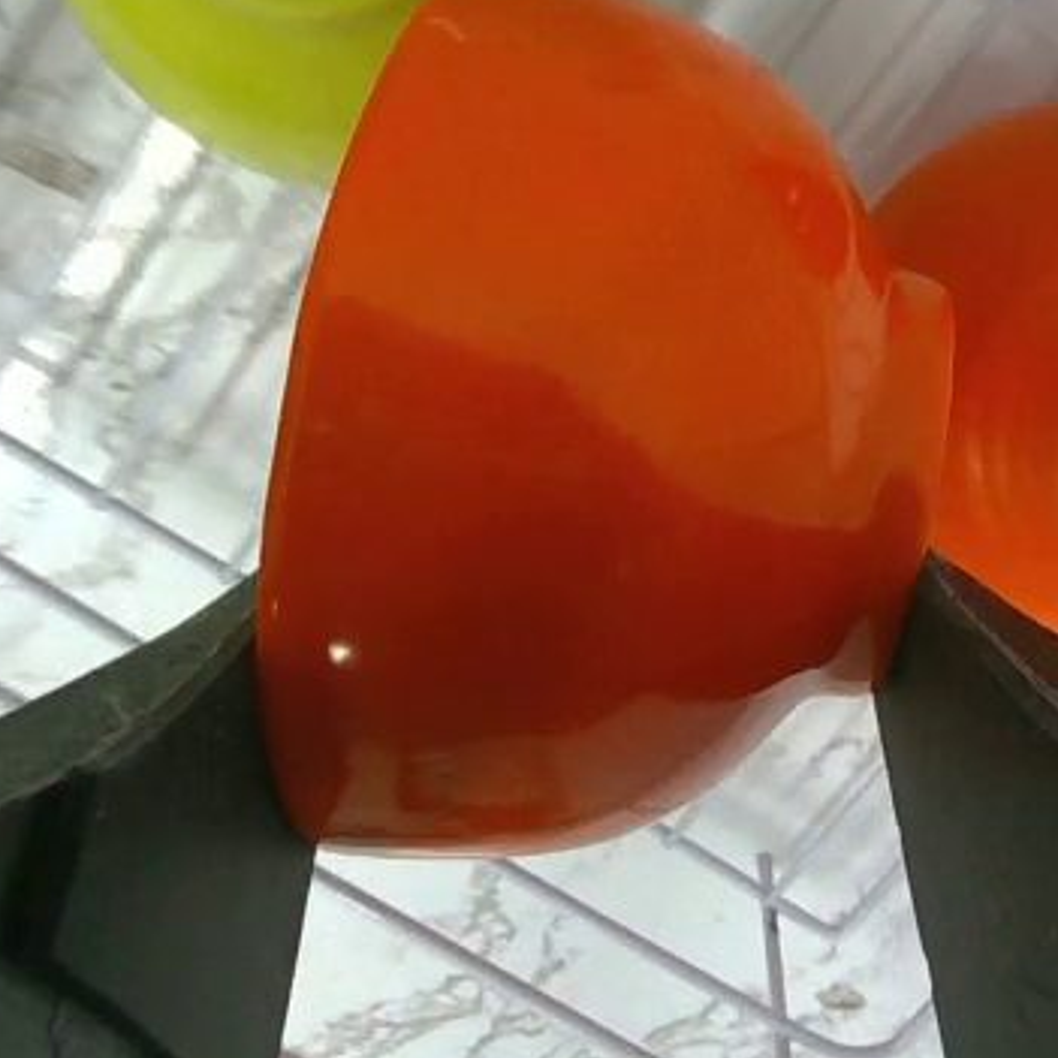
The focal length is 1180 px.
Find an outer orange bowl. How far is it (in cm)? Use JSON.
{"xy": [616, 393], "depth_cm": 10.1}
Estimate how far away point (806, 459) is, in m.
0.109
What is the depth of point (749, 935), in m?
0.306
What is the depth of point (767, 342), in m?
0.107
